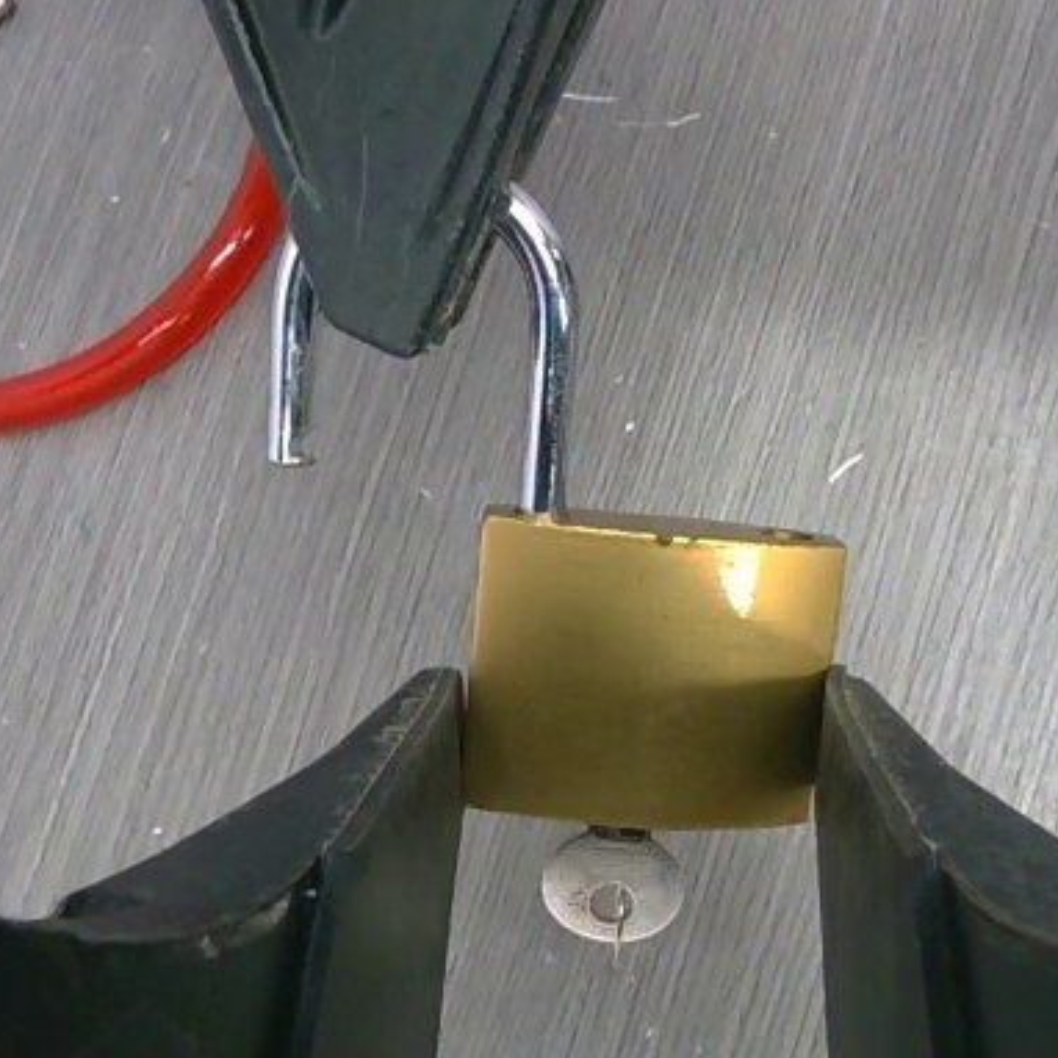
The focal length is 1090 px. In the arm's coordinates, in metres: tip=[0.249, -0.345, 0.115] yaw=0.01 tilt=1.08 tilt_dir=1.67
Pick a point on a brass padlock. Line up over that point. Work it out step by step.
Brass padlock: pixel (652, 649)
Where the gripper would land: (630, 698)
Error right in the picture ≈ 0.005 m
Error up in the picture ≈ 0.005 m
Picture right, in the arm's axes = (cos(yaw), sin(yaw)) = (cos(0.01), sin(0.01)) = (1.000, 0.010)
Picture up, in the arm's axes = (-sin(yaw), cos(yaw)) = (-0.010, 1.000)
Move = error right · picture right + error up · picture up = 0.005 · (1.000, 0.010) + 0.005 · (-0.010, 1.000) = (0.005, 0.005) m
Target = tip + move = (0.249, -0.345) + (0.005, 0.005) = (0.254, -0.340) m
Length of the move = √(0.005² + 0.005²) = 0.007 m
Already lined up (within 0.02 m)? 0.007 < 0.02, so yes
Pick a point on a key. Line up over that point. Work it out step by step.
Key: pixel (610, 887)
Where the gripper would land: (630, 698)
Error right in the picture ≈ -0.003 m
Error up in the picture ≈ -0.025 m
Picture right, in the arm's axes = (cos(yaw), sin(yaw)) = (cos(0.01), sin(0.01)) = (1.000, 0.010)
Picture up, in the arm's axes = (-sin(yaw), cos(yaw)) = (-0.010, 1.000)
Move = error right · picture right + error up · picture up = -0.003 · (1.000, 0.010) + (-0.025) · (-0.010, 1.000) = (-0.003, -0.025) m
Target = tip + move = (0.249, -0.345) + (-0.003, -0.025) = (0.246, -0.370) m
Length of the move = √((-0.003)² + (-0.025)²) = 0.025 m
Already lined up (within 0.02 m)? 0.025 ≥ 0.02, so no
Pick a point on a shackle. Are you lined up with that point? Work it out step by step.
Shackle: pixel (547, 322)
Where the gripper would land: (630, 698)
Error right in the picture ≈ -0.008 m
Error up in the picture ≈ 0.045 m
Picture right, in the arm's axes = (cos(yaw), sin(yaw)) = (cos(0.01), sin(0.01)) = (1.000, 0.010)
Picture up, in the arm's axes = (-sin(yaw), cos(yaw)) = (-0.010, 1.000)
Move = error right · picture right + error up · picture up = -0.008 · (1.000, 0.010) + 0.045 · (-0.010, 1.000) = (-0.008, 0.045) m
Target = tip + move = (0.249, -0.345) + (-0.008, 0.045) = (0.241, -0.300) m
Length of the move = √((-0.008)² + 0.045²) = 0.046 m
Lined up (within 0.02 m)? 0.046 ≥ 0.02, so no
